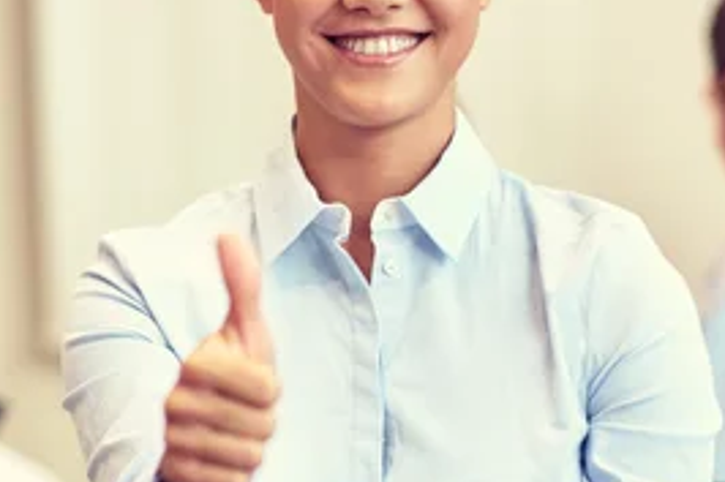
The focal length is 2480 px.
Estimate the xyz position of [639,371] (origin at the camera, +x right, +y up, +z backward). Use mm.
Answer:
(147, -69, -1333)

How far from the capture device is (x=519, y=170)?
4.05 metres

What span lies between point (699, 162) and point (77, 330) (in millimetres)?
2720

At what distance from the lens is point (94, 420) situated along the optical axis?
134 cm

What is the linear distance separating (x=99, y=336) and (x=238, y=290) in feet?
0.67

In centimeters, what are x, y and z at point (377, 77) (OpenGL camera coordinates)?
(1, 8, -128)

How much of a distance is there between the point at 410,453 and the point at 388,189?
0.47 feet

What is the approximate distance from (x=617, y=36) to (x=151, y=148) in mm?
1125

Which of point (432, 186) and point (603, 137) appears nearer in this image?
point (432, 186)

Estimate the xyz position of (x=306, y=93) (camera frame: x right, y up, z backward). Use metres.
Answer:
(-0.03, 0.08, -1.32)

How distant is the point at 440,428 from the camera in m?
1.33

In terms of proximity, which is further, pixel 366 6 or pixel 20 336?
pixel 20 336

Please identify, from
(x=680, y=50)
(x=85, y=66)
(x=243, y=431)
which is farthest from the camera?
(x=85, y=66)

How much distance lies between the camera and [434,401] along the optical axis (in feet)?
4.39

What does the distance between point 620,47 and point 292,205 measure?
8.86ft

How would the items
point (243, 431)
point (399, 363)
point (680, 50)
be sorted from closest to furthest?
point (243, 431) → point (399, 363) → point (680, 50)

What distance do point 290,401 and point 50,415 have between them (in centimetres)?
387

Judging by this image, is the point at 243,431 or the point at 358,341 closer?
the point at 243,431

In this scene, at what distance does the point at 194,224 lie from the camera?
140cm

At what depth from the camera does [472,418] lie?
133cm

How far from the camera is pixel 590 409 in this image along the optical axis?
1338mm

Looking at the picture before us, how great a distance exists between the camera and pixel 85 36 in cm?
496

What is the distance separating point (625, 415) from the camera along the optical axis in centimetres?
133
